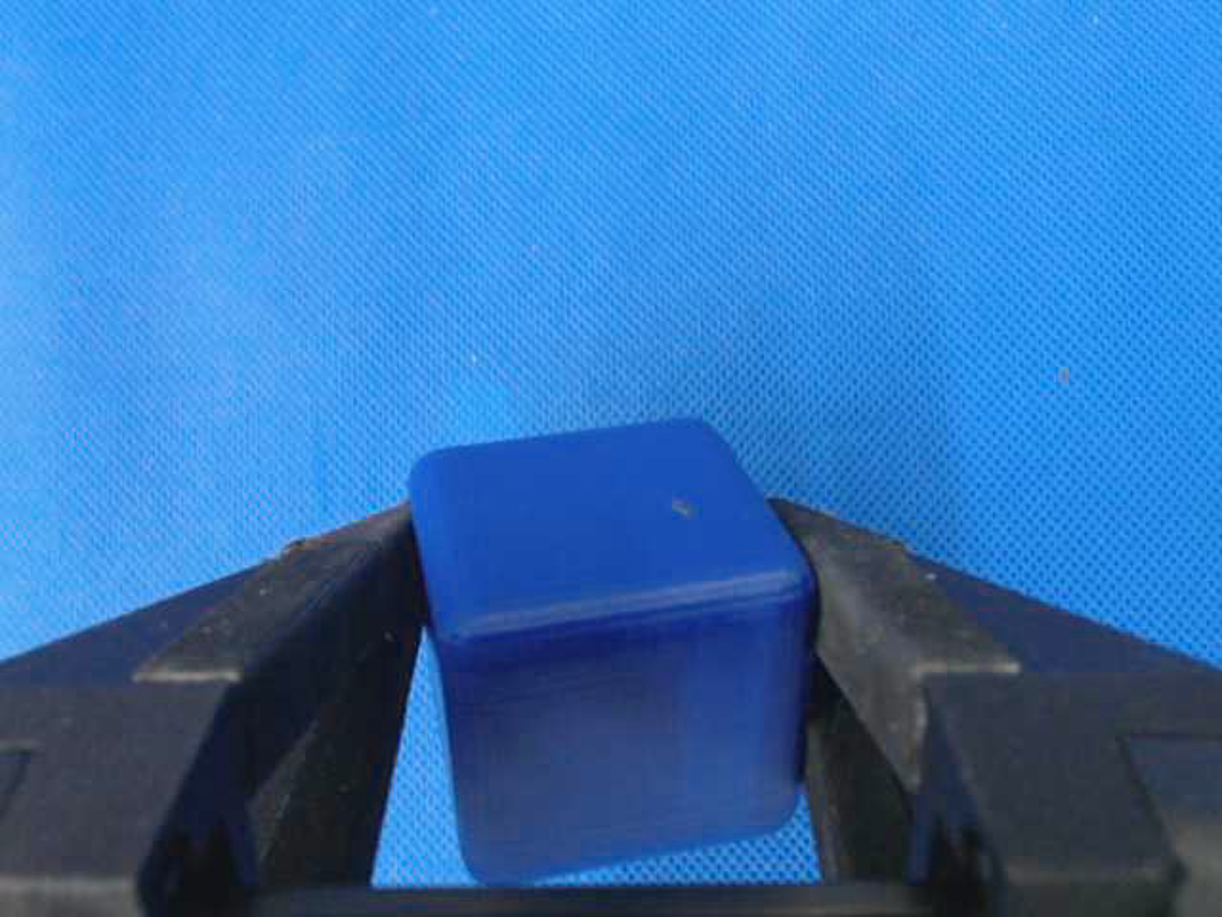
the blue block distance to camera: 5 inches
